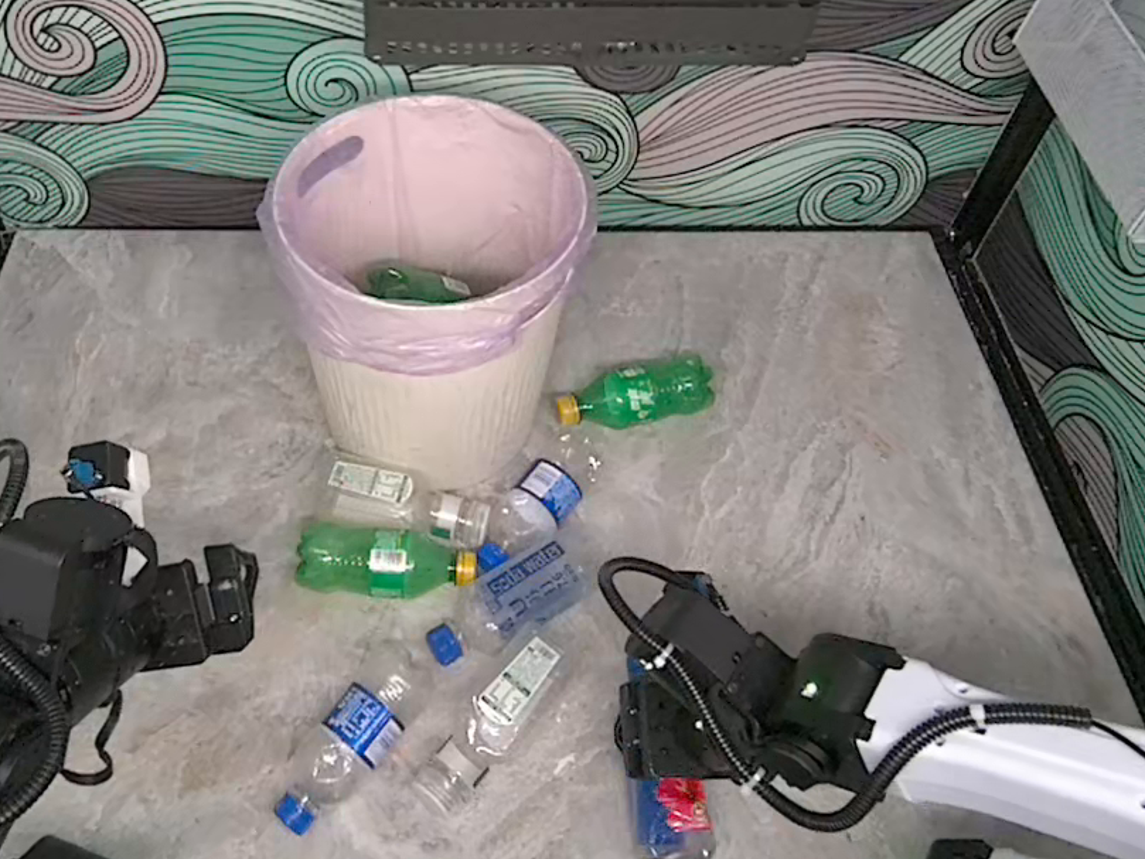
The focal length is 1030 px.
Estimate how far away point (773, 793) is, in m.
0.608
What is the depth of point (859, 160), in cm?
120.7
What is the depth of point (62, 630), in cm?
53.6
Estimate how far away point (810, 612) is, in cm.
92.8
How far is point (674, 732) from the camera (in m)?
0.746
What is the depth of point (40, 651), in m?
0.518
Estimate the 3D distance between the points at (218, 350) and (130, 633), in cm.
54.2
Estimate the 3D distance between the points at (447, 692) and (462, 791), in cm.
9.2
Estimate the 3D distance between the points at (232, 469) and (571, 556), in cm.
34.8
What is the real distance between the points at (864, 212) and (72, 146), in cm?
94.8
